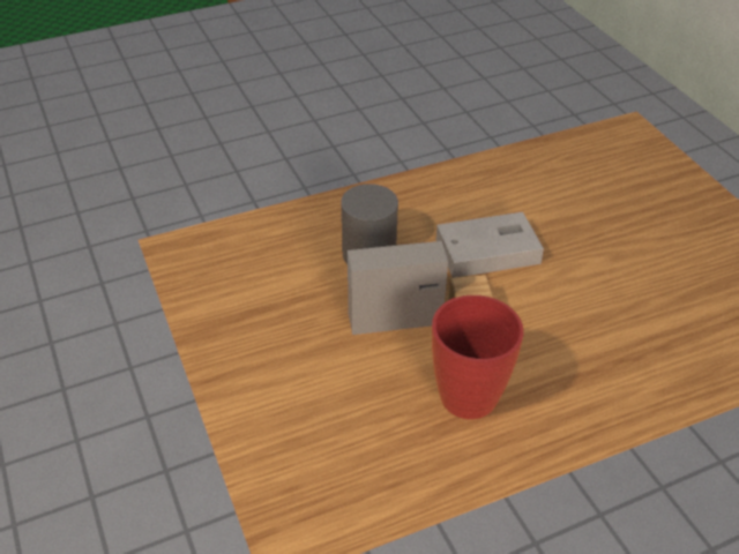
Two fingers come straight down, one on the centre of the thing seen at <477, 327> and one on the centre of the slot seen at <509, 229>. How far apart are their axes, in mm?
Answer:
208
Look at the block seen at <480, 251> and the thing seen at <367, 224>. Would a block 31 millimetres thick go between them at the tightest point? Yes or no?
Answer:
Yes.
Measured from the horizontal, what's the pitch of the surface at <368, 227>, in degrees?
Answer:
90
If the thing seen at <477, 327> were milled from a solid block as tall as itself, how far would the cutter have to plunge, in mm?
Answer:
82
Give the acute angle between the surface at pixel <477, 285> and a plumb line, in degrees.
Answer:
90
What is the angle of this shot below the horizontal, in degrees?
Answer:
44
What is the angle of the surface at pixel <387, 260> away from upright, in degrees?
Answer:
90
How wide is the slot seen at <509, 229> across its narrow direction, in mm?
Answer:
13
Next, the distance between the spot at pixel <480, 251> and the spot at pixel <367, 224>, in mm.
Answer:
121
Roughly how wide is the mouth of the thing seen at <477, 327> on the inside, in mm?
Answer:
68
